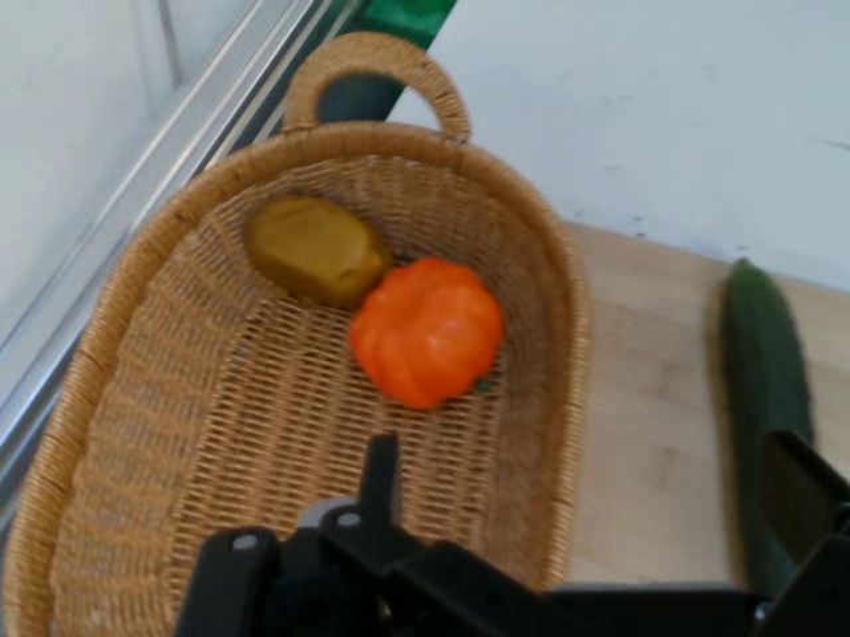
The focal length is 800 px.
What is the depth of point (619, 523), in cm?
41.7
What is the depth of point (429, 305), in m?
0.405
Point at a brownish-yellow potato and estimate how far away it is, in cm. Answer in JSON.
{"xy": [315, 248], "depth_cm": 43.9}
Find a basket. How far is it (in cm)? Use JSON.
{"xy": [571, 332], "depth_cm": 38.5}
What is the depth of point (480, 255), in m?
0.478
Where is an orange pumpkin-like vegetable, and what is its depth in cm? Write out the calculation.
Location: (426, 332)
Edge pixels: (371, 382), (481, 282)
Span in pixels = √((481 - 371)² + (382 - 282)²) = 149 px
Physical span ≈ 7.7 cm
Distance from the camera = focal length × physical span / span in pixels = 800 × 7.7 / 149 = 41.3 cm
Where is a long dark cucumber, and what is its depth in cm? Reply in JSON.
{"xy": [768, 385], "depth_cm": 39.5}
